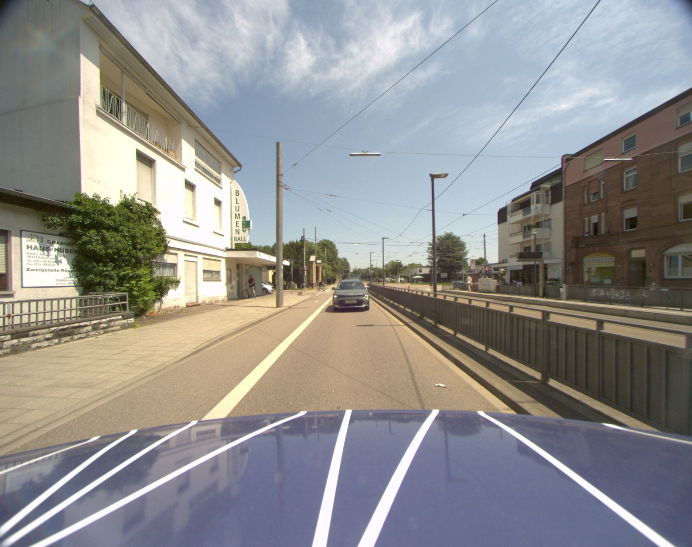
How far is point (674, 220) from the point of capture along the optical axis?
18.4m

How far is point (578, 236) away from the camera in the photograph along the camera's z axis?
26.2m

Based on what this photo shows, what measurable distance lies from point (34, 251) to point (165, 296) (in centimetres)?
501

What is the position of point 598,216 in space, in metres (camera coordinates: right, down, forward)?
(23.84, -5.35, 24.13)

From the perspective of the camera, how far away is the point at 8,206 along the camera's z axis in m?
6.32

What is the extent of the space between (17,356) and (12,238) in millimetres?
3508

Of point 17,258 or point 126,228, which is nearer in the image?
point 17,258

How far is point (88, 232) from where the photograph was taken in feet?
26.7

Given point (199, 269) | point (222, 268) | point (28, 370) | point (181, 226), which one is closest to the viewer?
point (28, 370)

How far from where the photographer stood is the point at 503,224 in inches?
1539

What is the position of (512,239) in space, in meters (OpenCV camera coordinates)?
(22.11, -4.47, 34.07)

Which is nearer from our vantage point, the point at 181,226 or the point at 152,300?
the point at 152,300

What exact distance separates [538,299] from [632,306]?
5.60 meters

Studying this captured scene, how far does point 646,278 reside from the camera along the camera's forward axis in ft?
65.5

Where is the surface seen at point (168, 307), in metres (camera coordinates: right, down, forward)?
(-8.25, 1.59, 12.02)

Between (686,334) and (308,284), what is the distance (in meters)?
34.7

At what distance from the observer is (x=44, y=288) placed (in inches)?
284

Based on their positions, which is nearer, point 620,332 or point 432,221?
point 432,221

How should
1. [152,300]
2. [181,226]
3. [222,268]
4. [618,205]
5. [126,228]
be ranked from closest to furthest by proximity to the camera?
[126,228] < [152,300] < [181,226] < [222,268] < [618,205]

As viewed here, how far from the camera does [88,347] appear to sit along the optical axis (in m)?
6.15

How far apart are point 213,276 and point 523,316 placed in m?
17.4

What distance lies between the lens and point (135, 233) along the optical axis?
925cm

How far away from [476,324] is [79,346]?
912 centimetres
